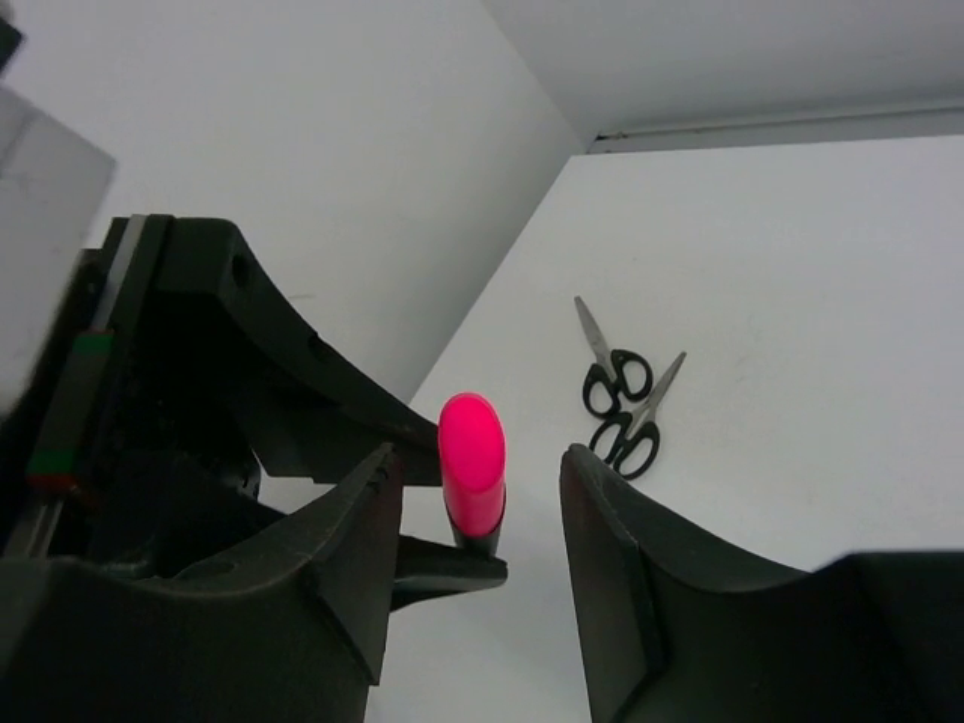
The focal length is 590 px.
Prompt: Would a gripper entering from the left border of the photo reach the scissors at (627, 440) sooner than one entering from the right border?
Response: no

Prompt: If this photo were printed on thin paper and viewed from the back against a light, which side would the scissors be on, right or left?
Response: left

